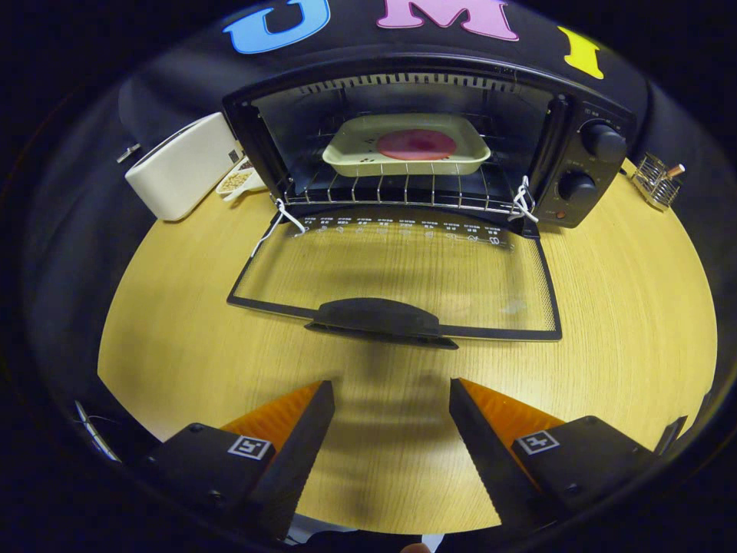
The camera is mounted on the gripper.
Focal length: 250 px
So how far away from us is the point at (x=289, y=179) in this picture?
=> roughly 244 millimeters
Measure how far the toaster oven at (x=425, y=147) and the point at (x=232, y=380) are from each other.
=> roughly 324 millimeters
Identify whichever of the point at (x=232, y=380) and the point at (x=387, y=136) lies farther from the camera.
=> the point at (x=387, y=136)
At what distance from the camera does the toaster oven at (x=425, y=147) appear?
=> roughly 212 millimeters
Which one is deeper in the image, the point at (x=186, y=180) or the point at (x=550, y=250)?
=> the point at (x=186, y=180)
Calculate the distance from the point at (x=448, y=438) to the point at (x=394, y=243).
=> roughly 212 millimeters
